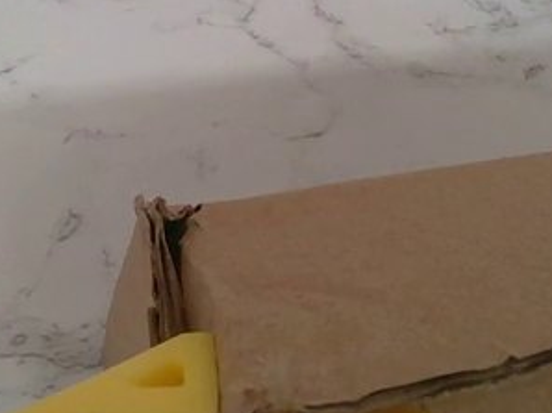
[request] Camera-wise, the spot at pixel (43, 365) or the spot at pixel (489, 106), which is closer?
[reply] spot at pixel (43, 365)
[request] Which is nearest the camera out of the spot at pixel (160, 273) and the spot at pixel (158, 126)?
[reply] spot at pixel (160, 273)
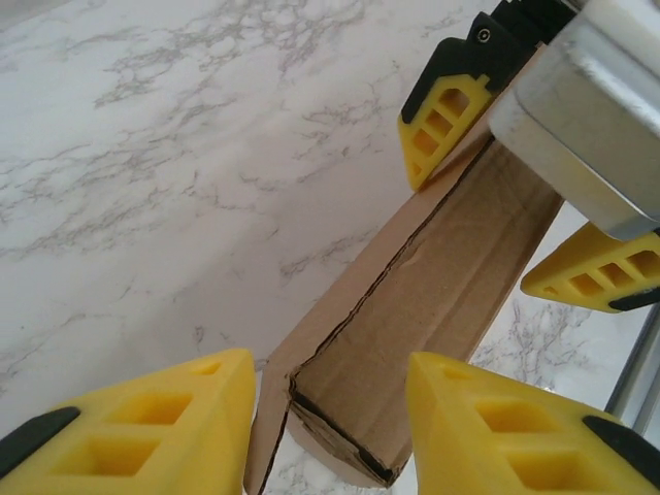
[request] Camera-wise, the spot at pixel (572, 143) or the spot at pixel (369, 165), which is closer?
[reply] spot at pixel (572, 143)
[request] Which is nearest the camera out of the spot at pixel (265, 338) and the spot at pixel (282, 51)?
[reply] spot at pixel (265, 338)
